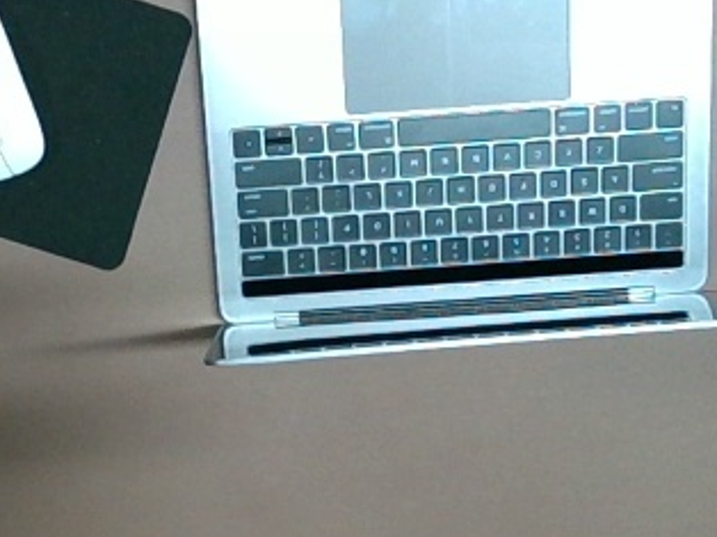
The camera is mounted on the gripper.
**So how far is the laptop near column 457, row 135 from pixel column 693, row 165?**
about 0.145 metres

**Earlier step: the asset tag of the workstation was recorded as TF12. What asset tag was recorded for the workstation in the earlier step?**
The recorded asset tag was TF12.

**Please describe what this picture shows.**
An open silver laptop with dark keys, seen upside down, rests on a brownish surface beside a dark mat with a white object on it.

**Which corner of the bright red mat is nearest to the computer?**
The mat is very dark, not bright red.

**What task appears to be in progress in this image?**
No task is clearly evident.

